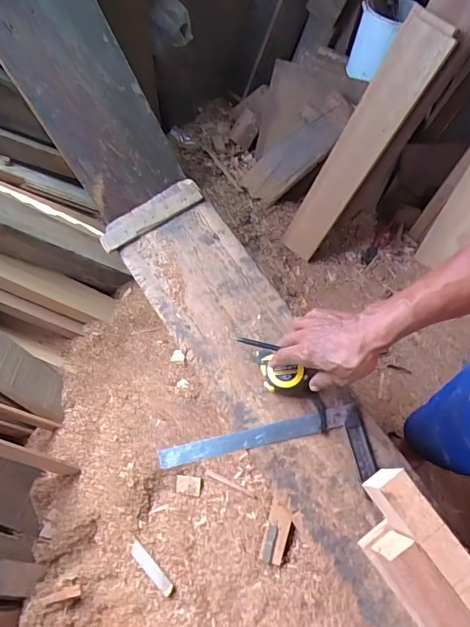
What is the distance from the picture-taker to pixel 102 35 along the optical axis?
1.07m

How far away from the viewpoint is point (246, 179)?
1452 millimetres

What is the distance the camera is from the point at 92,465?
2.933ft

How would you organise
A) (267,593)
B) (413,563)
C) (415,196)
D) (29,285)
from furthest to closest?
(415,196), (29,285), (267,593), (413,563)

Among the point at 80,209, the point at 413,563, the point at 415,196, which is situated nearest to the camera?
the point at 413,563

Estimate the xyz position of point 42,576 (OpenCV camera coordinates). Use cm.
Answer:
(-36.7, 50.3, 83.3)

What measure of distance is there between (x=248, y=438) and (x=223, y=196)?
3.173 ft

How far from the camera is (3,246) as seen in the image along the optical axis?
985mm

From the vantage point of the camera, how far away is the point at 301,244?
1.37m

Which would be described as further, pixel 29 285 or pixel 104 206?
pixel 104 206

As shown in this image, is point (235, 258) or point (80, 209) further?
point (80, 209)

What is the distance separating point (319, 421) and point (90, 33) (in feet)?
3.34

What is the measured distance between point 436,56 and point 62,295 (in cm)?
100.9

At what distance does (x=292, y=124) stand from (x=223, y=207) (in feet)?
1.21

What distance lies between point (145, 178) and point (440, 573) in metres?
1.15

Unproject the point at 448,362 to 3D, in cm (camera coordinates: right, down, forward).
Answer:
(60.8, 13.9, 124.0)

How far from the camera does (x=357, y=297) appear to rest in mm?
1341

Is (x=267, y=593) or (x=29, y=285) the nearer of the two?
(x=267, y=593)

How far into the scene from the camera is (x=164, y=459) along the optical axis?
660mm

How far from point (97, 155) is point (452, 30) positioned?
881 mm

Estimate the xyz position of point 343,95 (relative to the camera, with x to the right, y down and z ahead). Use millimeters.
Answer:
(345, -696, 1389)

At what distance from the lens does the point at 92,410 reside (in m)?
1.00

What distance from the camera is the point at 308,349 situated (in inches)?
21.64
